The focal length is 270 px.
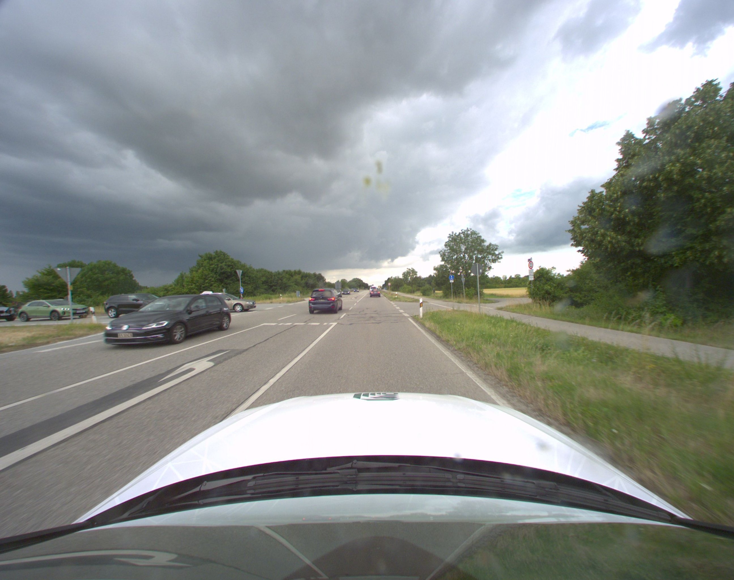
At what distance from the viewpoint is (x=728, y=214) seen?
7484 mm

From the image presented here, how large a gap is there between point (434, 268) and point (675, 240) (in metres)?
26.3

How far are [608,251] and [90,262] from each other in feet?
207

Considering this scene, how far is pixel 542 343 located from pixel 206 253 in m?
56.9

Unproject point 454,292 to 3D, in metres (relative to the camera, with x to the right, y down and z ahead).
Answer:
(10.63, 0.51, 35.37)

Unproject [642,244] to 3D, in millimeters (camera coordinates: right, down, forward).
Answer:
(9851, -1575, 10001)

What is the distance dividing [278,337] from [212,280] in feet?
150

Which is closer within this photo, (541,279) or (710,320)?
(710,320)

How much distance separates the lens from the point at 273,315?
1674 cm

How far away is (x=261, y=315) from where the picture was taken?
57.1 feet

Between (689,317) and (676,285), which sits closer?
(689,317)

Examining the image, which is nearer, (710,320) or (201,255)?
(710,320)

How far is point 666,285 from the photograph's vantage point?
41.9ft

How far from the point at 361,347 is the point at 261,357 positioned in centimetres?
244

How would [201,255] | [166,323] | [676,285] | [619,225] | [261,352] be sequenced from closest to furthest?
[261,352] → [166,323] → [676,285] → [619,225] → [201,255]

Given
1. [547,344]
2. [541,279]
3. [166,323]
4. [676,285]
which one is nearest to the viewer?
[547,344]

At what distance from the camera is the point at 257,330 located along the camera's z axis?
10.7m

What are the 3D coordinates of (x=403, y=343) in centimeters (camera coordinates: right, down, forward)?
(88, 153, 769)

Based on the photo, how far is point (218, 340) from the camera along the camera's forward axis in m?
8.53

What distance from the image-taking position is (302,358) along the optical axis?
6.29 metres

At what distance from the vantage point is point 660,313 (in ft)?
33.2

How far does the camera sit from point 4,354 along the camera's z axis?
23.1 feet

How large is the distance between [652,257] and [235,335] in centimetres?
1619
